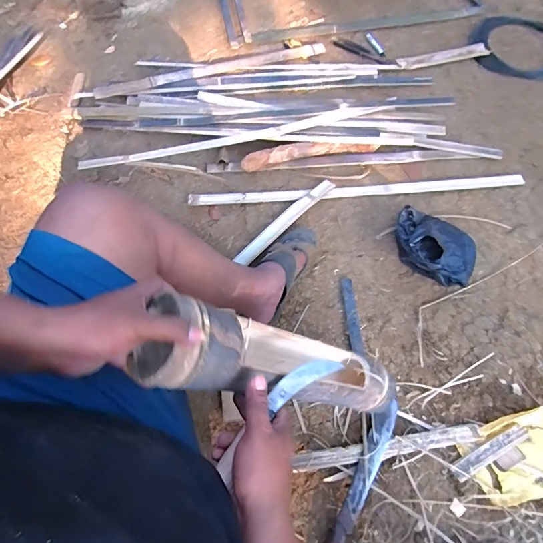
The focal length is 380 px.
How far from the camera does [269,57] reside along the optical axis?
1.278 m

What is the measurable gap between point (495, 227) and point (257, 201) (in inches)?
24.14

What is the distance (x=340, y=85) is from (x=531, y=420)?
1.043 metres

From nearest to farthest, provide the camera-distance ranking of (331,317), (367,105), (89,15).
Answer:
(331,317)
(367,105)
(89,15)

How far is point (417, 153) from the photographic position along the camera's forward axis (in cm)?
108.0

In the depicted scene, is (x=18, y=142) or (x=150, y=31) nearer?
(x=18, y=142)

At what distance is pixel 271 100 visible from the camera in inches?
45.59

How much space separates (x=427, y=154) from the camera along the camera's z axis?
3.518ft

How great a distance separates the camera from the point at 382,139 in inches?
41.94

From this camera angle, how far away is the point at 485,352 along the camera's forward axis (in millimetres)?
791

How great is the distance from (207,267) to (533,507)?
71.0 cm

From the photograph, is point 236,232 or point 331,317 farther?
point 236,232

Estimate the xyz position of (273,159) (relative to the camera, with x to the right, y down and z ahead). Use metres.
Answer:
(0.006, -0.306, 1.033)

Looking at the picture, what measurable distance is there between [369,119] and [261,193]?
1.242ft

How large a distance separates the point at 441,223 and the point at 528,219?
26.5 cm

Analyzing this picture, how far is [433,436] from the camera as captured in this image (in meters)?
0.718

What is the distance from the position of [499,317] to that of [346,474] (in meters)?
0.482

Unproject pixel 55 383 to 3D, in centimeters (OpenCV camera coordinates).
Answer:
(-21.3, 11.1, 37.3)

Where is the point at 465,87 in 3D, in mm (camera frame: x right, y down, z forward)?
(625, -593, 1225)

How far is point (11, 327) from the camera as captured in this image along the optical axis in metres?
0.295

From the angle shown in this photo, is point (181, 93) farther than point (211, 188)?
Yes

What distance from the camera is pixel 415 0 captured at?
1.452 m

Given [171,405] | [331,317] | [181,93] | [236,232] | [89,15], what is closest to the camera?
[171,405]
